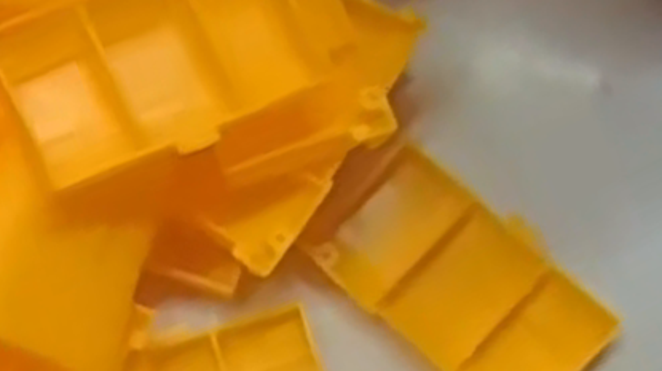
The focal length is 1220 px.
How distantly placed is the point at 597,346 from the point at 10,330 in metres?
0.127

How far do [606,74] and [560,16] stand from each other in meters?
0.018

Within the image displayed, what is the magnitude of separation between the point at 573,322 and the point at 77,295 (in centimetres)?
11.0

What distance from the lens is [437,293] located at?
0.276m

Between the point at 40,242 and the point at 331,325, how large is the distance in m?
0.070

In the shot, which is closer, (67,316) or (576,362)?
(67,316)

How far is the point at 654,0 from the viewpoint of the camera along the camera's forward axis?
1.015ft

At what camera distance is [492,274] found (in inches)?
10.81

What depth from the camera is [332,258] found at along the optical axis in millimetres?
268

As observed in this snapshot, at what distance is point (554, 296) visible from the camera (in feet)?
0.894

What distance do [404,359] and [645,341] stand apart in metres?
0.055

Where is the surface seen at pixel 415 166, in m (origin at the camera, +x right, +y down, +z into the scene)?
(0.019, -0.004, 0.281)

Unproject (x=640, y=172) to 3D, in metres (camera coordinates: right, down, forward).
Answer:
(0.073, -0.003, 0.296)

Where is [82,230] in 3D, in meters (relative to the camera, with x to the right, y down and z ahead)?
(-0.048, 0.009, 0.231)

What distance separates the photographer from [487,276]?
27.5 cm

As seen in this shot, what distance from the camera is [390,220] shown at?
0.282 m

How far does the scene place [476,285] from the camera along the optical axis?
0.275 m

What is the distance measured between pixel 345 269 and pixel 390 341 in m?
0.018

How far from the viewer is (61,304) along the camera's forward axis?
0.740ft
